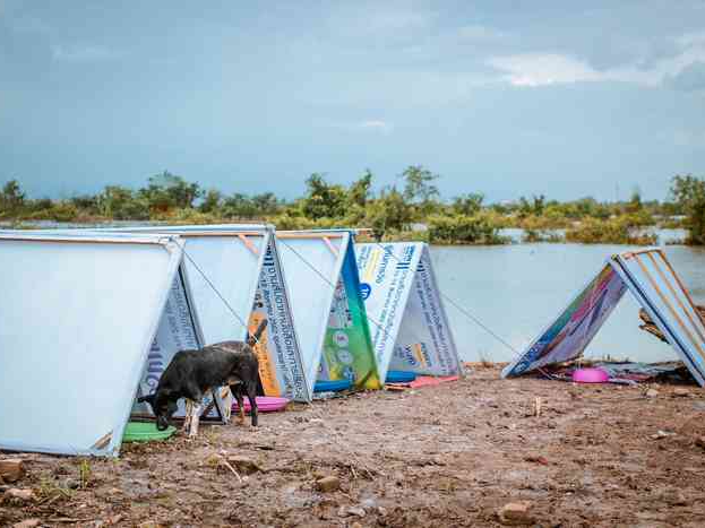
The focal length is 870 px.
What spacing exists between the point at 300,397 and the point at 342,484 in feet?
10.8

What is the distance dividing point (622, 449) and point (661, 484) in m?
1.01

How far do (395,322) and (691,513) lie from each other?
5.24 metres

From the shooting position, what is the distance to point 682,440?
6.80 m

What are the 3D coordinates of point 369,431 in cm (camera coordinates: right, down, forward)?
(14, 138, 718)

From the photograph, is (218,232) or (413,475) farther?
(218,232)

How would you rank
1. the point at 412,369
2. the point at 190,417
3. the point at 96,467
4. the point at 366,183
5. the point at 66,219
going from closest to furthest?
the point at 96,467
the point at 190,417
the point at 412,369
the point at 66,219
the point at 366,183

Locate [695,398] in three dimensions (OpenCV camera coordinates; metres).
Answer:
(3.48, 1.37, 8.88)

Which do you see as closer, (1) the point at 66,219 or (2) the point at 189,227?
(2) the point at 189,227

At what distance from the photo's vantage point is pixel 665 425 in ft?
24.4

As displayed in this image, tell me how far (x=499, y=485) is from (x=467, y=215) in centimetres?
4225

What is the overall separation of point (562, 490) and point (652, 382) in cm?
501

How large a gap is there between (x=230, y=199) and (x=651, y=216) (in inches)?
1126

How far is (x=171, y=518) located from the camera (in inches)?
181

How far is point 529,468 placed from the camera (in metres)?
5.97

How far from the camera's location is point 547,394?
9.19m

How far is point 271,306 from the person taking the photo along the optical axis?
8.31m

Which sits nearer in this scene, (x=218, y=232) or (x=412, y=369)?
(x=218, y=232)

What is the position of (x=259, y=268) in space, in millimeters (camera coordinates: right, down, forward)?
(-828, 40, 7779)

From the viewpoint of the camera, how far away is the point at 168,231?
8.39 meters

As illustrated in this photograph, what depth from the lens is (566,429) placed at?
7.39 m

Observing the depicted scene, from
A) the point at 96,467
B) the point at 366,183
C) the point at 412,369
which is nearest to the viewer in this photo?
the point at 96,467

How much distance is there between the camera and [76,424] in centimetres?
562
